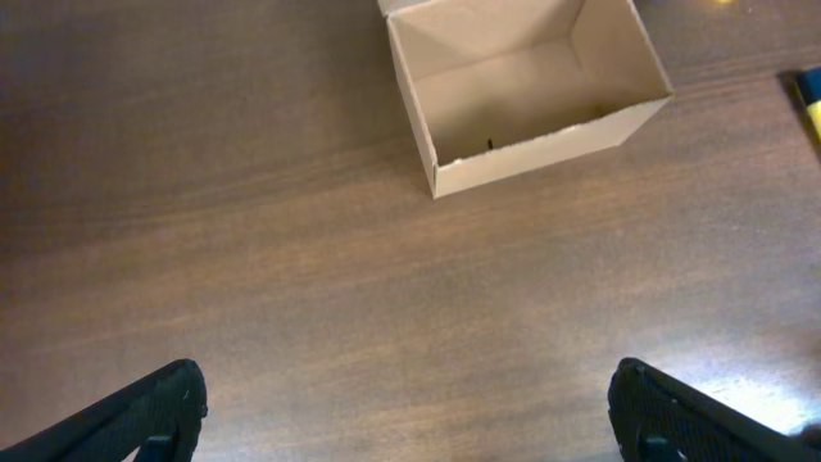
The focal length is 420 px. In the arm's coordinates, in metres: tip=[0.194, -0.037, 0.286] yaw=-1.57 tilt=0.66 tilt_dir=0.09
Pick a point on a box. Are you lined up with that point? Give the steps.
Box: pixel (534, 82)
Going straight down, the gripper lands at: (431, 332)
Error right in the image ≈ 0.106 m
Error up in the image ≈ 0.253 m
Image right, in the arm's axes = (cos(yaw), sin(yaw)) = (cos(-1.57), sin(-1.57)) = (0.001, -1.000)
Image up, in the arm's axes = (-sin(yaw), cos(yaw)) = (1.000, 0.001)
Move = error right * image right + error up * image up = 0.106 * (0.001, -1.000) + 0.253 * (1.000, 0.001) = (0.253, -0.106) m
Goal = tip + move = (0.194, -0.037) + (0.253, -0.106) = (0.447, -0.143) m
Distance to move = sqrt(0.253^2 + (-0.106)^2) = 0.274 m
Lined up (within 0.02 m)? 0.274 >= 0.02, so no
